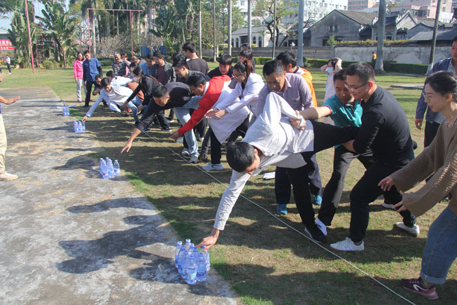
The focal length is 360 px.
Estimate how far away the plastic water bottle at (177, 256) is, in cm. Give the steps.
Edge pixels: (181, 241), (175, 267)
Physical span ≈ 25.6 cm
Span in pixels = √((181 − 175)² + (267 − 241)²) = 27 px
Depth = focal length × physical span / span in pixels = 360 × 25.6 / 27 = 341.3 cm
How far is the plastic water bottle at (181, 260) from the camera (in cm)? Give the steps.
Edge pixels: (184, 246), (179, 273)
Physical span ≈ 25.3 cm
Span in pixels = √((184 − 179)² + (273 − 246)²) = 27 px
Depth = focal length × physical span / span in pixels = 360 × 25.3 / 27 = 337.3 cm
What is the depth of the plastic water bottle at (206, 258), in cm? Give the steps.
Edge pixels: (202, 248), (208, 271)
Physical span ≈ 21.8 cm
Span in pixels = √((208 − 202)² + (271 − 248)²) = 24 px
Depth = focal length × physical span / span in pixels = 360 × 21.8 / 24 = 327.0 cm
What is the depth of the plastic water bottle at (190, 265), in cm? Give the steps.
Edge pixels: (191, 251), (190, 284)
Physical span ≈ 29.0 cm
Span in pixels = √((191 − 190)² + (284 − 251)²) = 33 px
Depth = focal length × physical span / span in pixels = 360 × 29.0 / 33 = 316.4 cm
